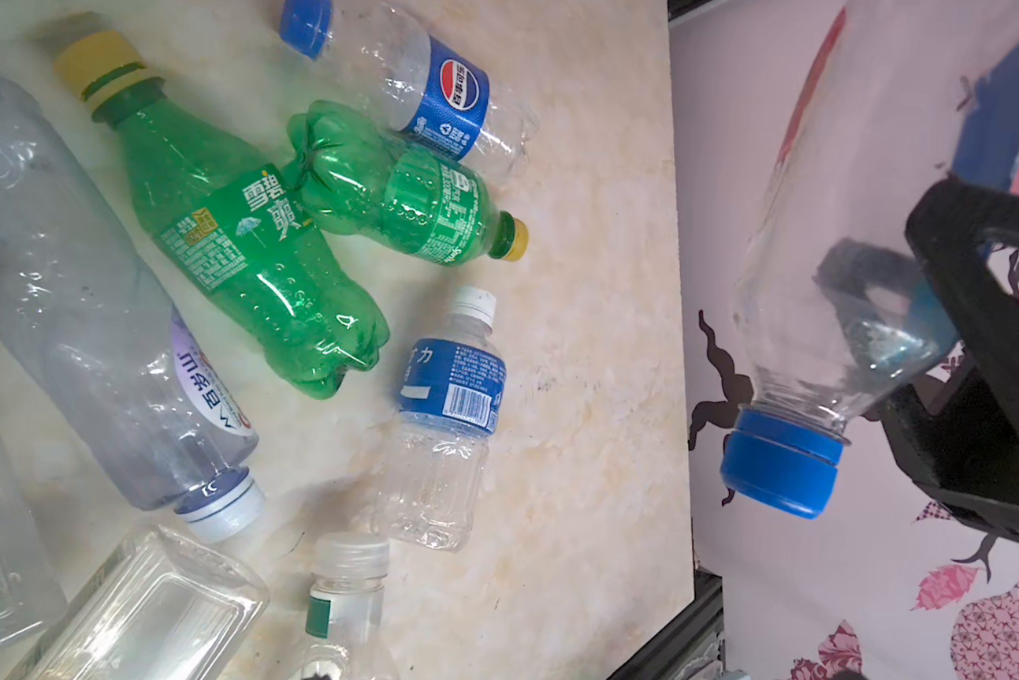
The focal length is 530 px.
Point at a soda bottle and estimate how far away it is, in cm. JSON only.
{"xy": [239, 236], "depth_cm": 23.1}
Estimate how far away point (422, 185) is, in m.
0.302
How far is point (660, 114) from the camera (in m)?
0.623
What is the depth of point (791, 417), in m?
0.160
